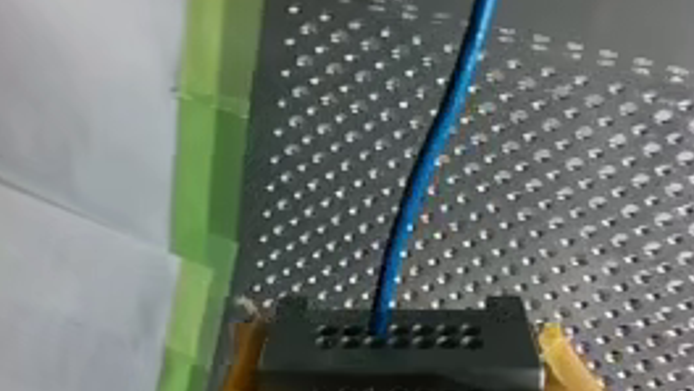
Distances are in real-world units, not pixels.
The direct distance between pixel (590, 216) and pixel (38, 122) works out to 39 cm.
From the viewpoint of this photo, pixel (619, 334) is 51 cm away.
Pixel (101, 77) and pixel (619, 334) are 39 cm apart.
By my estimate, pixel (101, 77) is 56 cm from the camera.
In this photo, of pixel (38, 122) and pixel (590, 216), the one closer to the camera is pixel (590, 216).
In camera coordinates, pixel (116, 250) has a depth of 60 cm.
